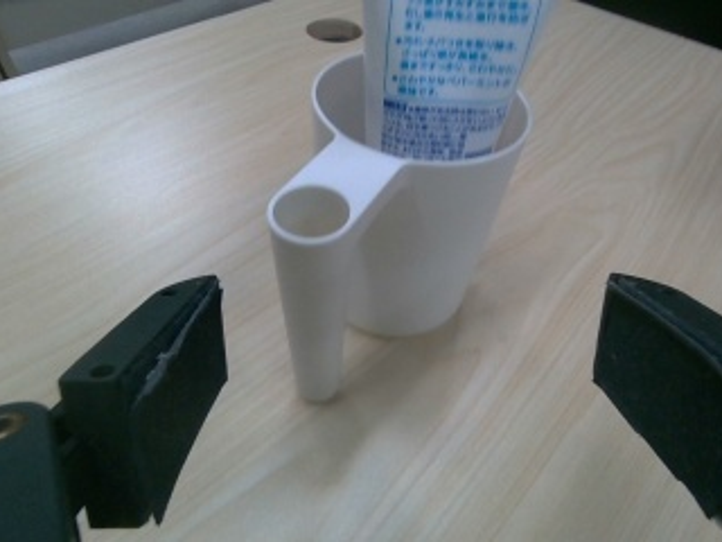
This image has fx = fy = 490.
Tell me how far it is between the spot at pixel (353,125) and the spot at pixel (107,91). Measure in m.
It's about 0.228 metres.

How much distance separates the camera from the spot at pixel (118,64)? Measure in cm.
Looks like 36.0 centimetres.

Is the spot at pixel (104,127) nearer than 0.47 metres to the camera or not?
yes

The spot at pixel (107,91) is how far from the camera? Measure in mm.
335 millimetres or so.

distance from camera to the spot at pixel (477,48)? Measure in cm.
Looks like 13.7 centimetres.

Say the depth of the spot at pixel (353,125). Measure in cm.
Estimated at 19.7 centimetres.

